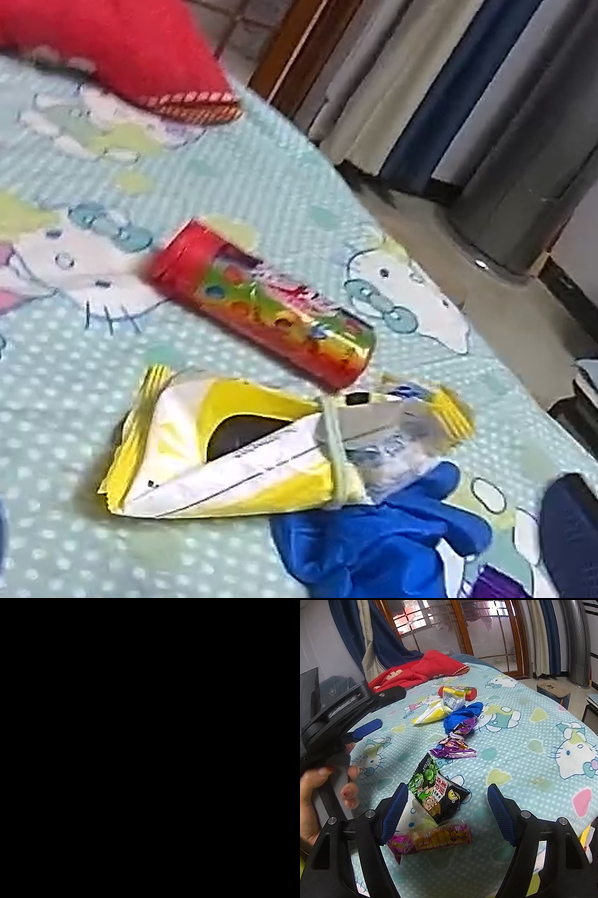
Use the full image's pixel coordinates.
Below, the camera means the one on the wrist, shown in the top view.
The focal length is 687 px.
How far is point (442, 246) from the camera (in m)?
2.253
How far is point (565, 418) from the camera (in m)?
0.851
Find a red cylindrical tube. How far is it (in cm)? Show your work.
Pixel: (263, 304)
Endpoints: (161, 244), (367, 366)
Apparent size = sqrt((367 - 161)^2 + (366 - 244)^2) = 239 px
Real size: about 9.5 cm
Distance from the camera = focal length * real size / apparent size = 687 * 9.5 / 239 = 27.3 cm
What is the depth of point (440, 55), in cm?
187.2
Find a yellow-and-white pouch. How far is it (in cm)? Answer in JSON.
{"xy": [219, 454], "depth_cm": 19.7}
